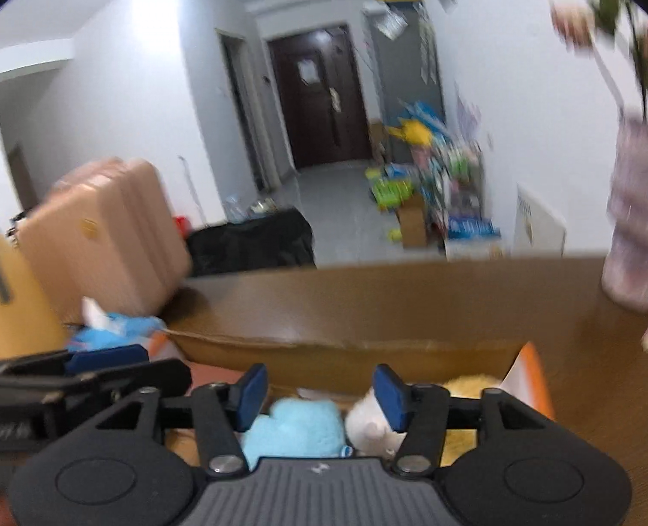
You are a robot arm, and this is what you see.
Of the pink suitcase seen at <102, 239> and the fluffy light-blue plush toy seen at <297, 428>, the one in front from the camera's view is the fluffy light-blue plush toy.
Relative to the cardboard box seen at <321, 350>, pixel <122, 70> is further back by 5.9ft.
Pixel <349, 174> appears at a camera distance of 12.9ft.
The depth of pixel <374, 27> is 6.9ft.
